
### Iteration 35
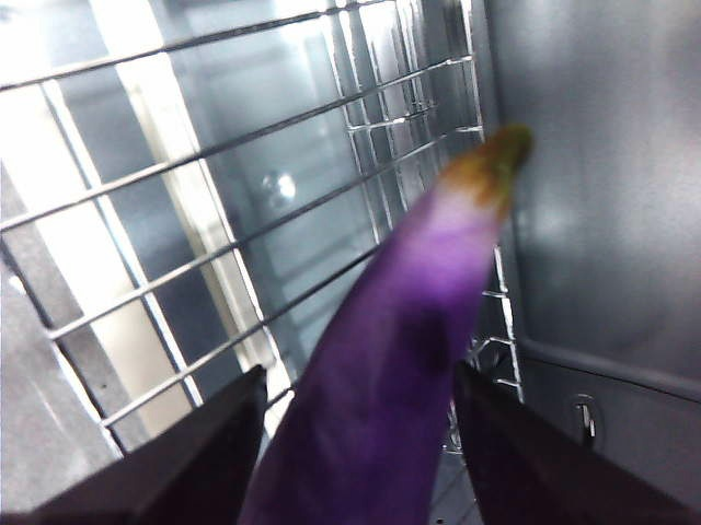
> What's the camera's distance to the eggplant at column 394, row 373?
0.115 m

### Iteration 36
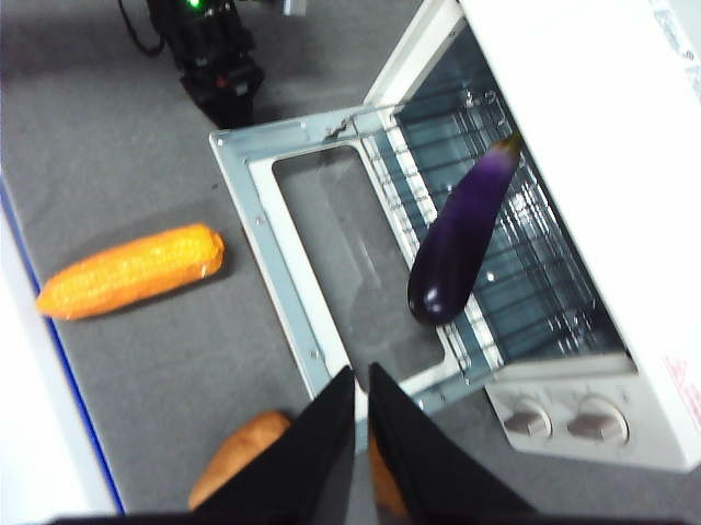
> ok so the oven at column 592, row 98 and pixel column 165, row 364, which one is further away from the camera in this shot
Pixel column 165, row 364

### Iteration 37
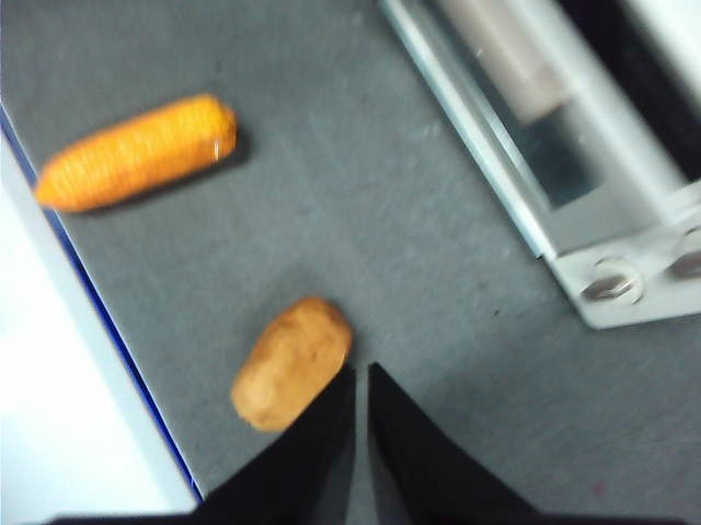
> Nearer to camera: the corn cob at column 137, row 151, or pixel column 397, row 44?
The corn cob at column 137, row 151
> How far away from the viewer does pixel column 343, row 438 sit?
0.092 m
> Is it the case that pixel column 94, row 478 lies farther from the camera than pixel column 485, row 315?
No
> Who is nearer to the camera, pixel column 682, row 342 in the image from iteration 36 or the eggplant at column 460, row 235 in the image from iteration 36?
Pixel column 682, row 342 in the image from iteration 36
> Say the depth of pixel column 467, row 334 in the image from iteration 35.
0.126 m
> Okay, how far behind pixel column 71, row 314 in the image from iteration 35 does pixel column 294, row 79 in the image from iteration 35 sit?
0.046 m
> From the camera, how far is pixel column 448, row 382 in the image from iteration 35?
0.120 m
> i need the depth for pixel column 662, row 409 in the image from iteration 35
0.274 m
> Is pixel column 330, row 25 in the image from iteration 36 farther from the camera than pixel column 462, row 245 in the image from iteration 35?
Yes
